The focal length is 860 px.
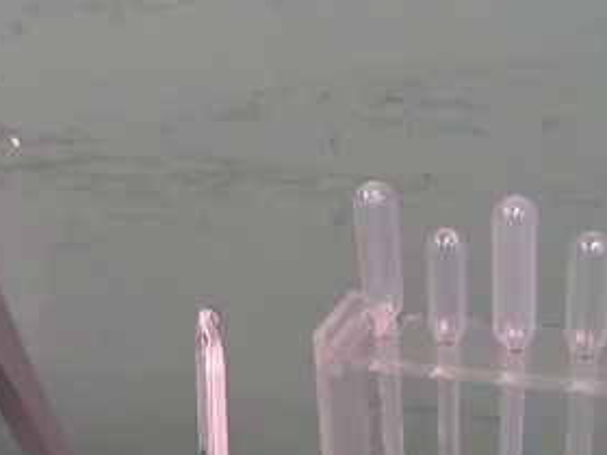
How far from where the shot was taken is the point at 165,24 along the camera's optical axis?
0.669 metres

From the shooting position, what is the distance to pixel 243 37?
2.125 ft

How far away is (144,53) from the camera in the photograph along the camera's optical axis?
2.236 feet

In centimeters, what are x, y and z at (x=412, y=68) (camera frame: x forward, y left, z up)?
(60.9, -7.0, 10.5)

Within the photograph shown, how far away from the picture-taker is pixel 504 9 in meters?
0.578

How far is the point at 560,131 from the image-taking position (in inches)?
23.06

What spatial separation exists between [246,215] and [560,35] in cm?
25.6

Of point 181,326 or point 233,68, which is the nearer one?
point 233,68

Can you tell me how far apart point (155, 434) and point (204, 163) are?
0.275 m

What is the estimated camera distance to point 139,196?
0.722 m

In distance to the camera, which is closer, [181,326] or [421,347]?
[421,347]

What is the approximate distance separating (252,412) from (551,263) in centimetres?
28.0

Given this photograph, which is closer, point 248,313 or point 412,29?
point 412,29

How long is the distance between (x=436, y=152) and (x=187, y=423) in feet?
1.111

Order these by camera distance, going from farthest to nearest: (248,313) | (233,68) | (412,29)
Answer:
(248,313) > (233,68) > (412,29)

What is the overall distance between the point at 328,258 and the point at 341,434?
0.343 metres

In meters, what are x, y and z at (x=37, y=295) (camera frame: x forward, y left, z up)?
(0.801, 0.257, -0.065)

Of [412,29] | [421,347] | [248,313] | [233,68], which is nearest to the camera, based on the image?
[421,347]

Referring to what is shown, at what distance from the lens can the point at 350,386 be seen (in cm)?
33.3

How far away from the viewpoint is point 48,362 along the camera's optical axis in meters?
0.820

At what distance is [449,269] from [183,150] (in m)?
0.417

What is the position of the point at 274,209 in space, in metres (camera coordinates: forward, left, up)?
(0.678, 0.024, 0.013)

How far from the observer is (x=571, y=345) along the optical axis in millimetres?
310
